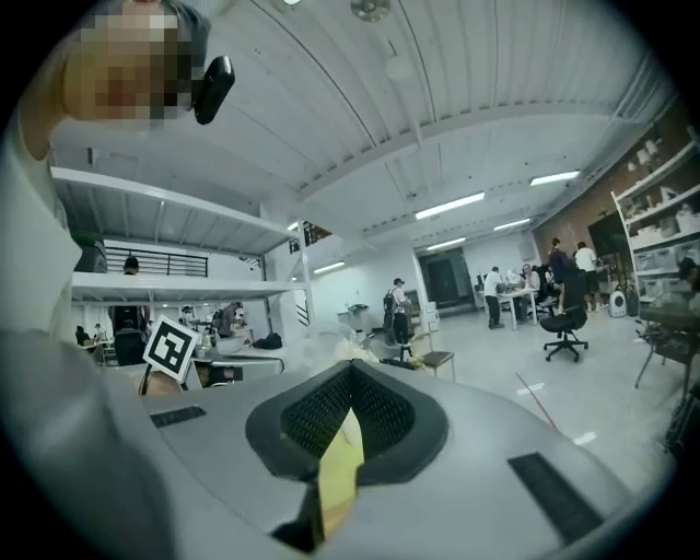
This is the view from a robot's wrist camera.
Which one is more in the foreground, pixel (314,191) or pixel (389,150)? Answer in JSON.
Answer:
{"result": "pixel (389,150)"}
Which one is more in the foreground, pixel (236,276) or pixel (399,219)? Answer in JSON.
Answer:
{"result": "pixel (399,219)"}
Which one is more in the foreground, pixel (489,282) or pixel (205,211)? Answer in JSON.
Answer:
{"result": "pixel (205,211)"}
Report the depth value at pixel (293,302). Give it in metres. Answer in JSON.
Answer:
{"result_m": 1.64}
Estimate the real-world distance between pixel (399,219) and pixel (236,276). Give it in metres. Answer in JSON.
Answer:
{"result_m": 5.17}
